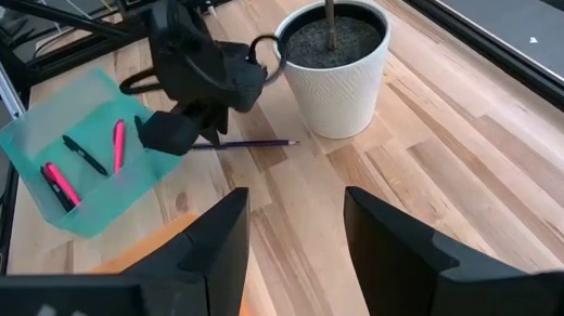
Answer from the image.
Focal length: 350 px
- I need to center on the white plant pot located at (335,65). Shift left or right?
A. left
B. right
- B.
- Is the gripper going to be short of the white plant pot located at (335,65) even after moving 63 cm in the direction it points?
A. Yes
B. No
- B.
